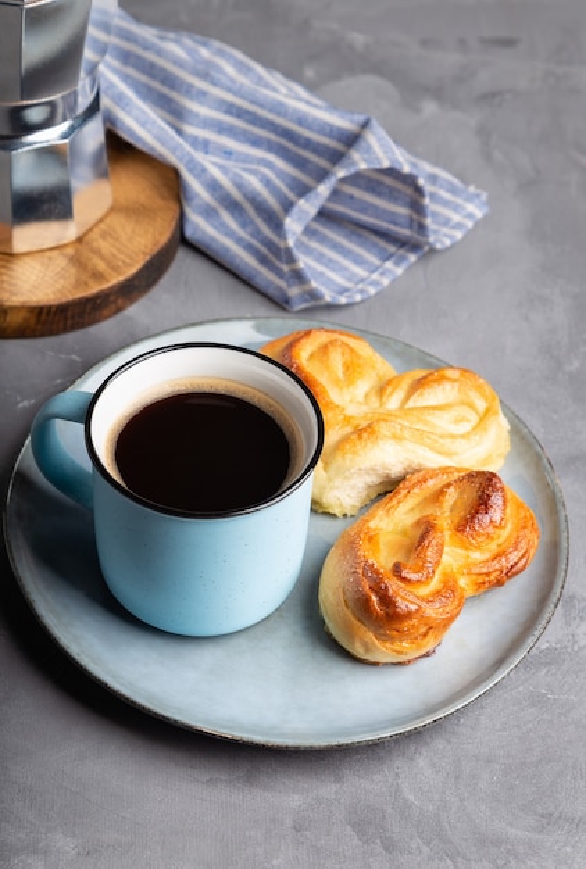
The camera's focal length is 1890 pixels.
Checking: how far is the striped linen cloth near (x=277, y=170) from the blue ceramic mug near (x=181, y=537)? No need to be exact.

31 cm

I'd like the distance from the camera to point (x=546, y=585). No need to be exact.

73 cm

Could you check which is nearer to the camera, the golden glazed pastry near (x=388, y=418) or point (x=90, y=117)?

The golden glazed pastry near (x=388, y=418)

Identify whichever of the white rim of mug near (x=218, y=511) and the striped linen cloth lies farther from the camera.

The striped linen cloth

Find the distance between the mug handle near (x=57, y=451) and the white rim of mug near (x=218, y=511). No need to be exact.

8 cm

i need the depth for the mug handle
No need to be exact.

72 cm

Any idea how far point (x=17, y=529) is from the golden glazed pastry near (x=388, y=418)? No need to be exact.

15 cm

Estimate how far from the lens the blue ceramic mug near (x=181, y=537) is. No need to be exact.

66 cm

